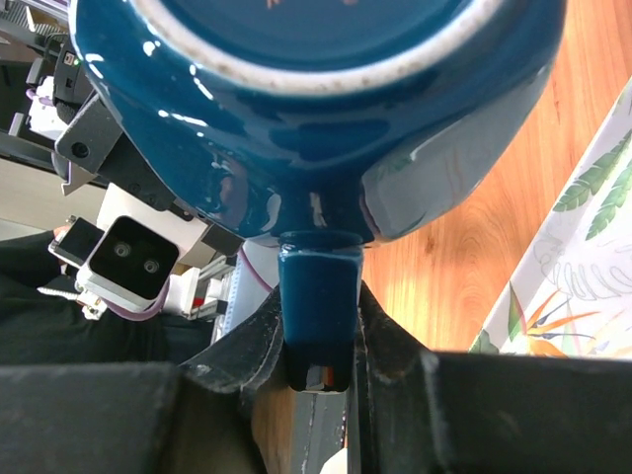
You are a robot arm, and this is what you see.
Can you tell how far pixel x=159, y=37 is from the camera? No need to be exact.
about 6cm
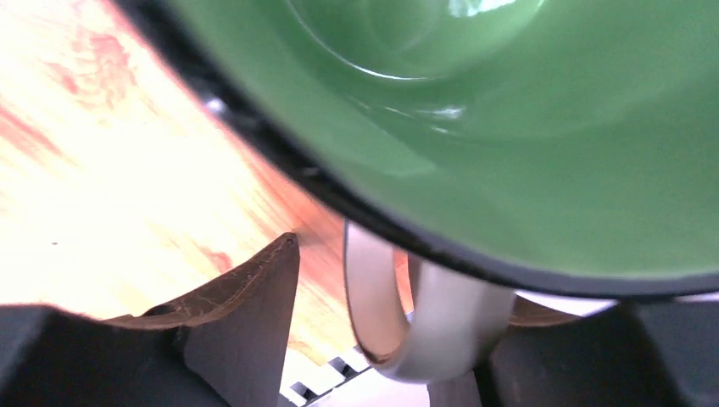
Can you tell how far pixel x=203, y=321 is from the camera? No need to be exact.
about 6cm
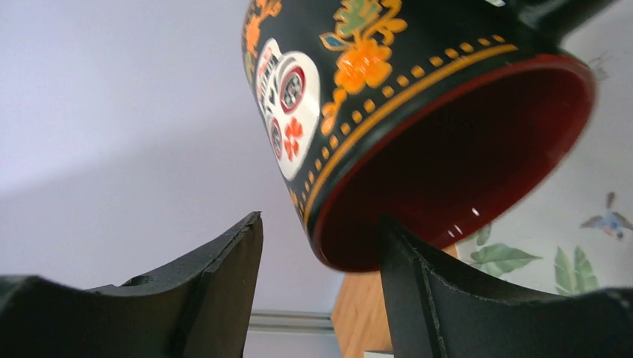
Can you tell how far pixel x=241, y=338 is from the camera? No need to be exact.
about 11cm
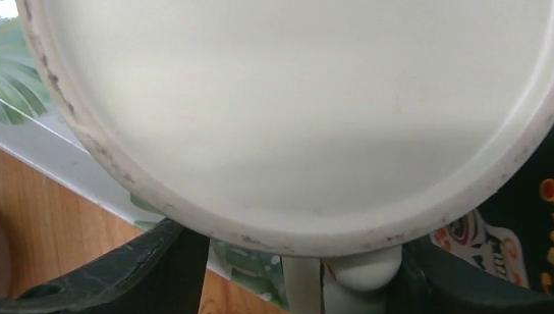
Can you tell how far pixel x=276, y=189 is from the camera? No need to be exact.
about 8cm
